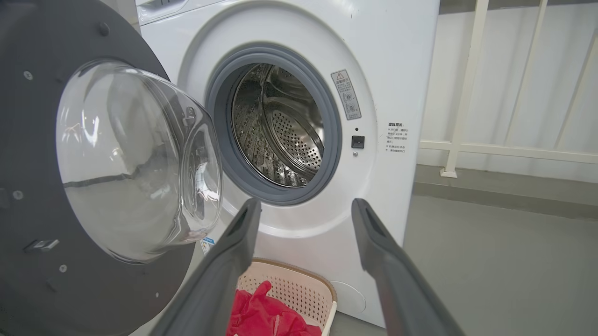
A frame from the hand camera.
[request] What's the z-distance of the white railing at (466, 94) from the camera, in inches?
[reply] 35.0 inches.
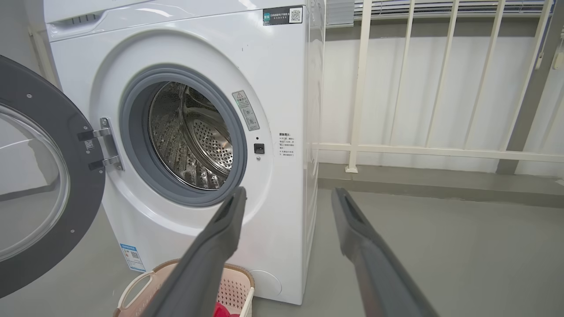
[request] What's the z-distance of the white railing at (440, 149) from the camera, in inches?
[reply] 42.7 inches.
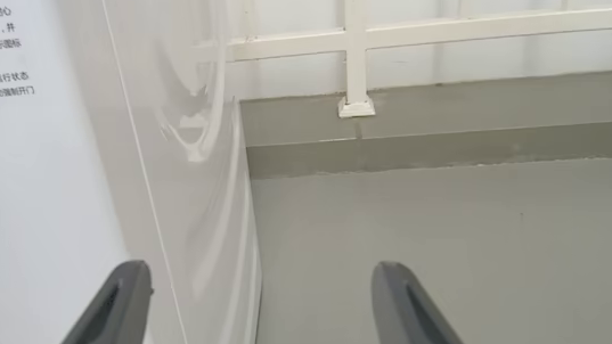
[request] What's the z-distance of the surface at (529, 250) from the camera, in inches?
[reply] 31.1 inches.
